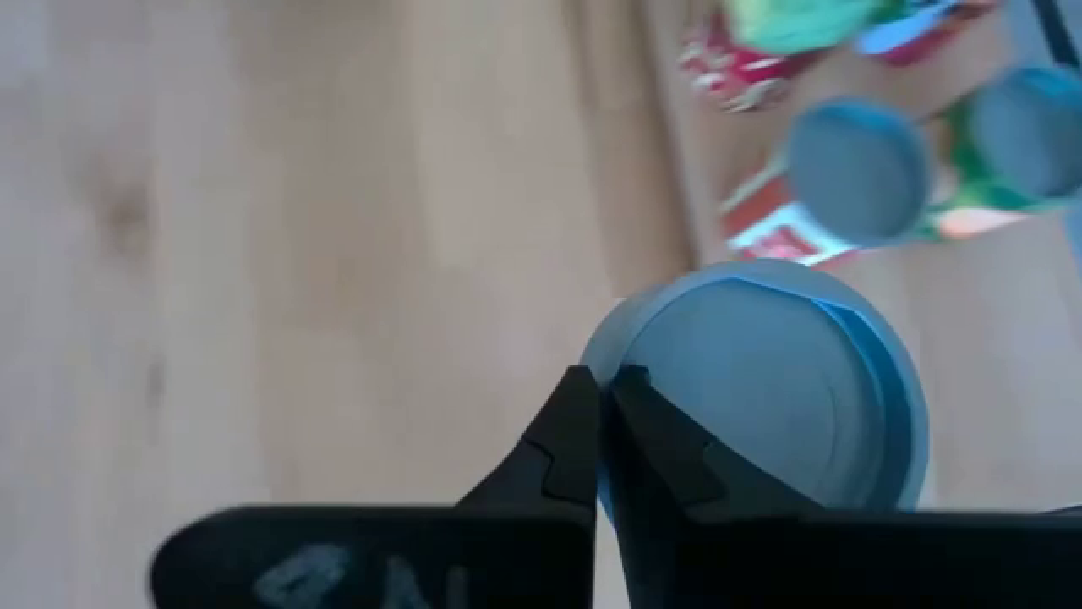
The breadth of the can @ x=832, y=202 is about 6.0 cm.
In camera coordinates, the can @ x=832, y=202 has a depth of 21.9 cm.
